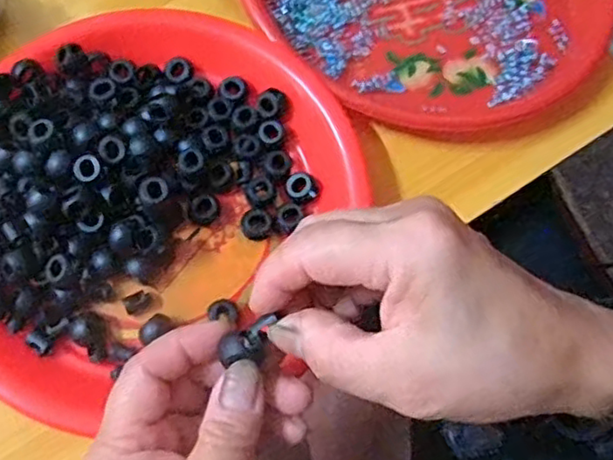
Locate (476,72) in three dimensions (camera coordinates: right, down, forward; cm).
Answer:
(10.5, -9.9, 41.1)

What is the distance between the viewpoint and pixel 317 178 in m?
0.359

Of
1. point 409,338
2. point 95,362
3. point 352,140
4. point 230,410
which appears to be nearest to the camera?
point 409,338

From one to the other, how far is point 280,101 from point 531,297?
0.193m

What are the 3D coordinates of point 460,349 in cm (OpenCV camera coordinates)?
(4.8, 3.7, 21.1)

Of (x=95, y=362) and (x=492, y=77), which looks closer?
(x=95, y=362)

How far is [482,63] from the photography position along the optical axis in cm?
41.4

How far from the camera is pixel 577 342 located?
8.77 inches

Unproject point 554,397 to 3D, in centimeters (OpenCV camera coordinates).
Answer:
(7.9, 5.3, 21.8)

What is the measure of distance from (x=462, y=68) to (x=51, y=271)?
0.274 meters

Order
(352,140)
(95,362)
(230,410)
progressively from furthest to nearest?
(352,140), (95,362), (230,410)

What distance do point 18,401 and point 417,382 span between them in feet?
0.632

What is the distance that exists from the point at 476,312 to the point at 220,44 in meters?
0.234

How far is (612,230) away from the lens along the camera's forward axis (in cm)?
89.3

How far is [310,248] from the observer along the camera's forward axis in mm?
222

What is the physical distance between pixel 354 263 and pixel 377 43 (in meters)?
0.233

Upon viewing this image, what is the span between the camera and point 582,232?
0.894 metres

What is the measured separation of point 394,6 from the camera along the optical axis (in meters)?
0.419

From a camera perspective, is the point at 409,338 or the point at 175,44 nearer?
the point at 409,338

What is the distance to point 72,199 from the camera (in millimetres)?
312

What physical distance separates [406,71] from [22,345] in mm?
273

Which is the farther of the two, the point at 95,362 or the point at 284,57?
the point at 284,57

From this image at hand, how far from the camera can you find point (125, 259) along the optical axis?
32.5cm
